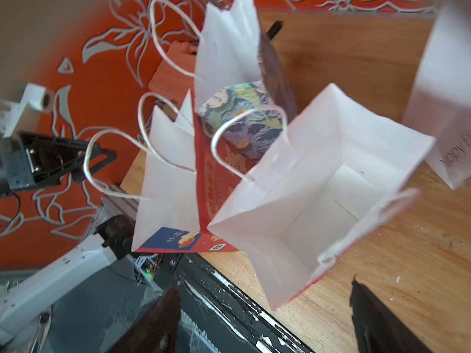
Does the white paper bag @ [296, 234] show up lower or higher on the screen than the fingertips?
higher
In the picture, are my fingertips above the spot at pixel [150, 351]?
yes
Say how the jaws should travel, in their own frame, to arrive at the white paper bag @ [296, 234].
right by 0.061 metres, down by 0.236 metres, forward by 0.310 metres
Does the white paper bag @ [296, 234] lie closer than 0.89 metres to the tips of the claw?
yes
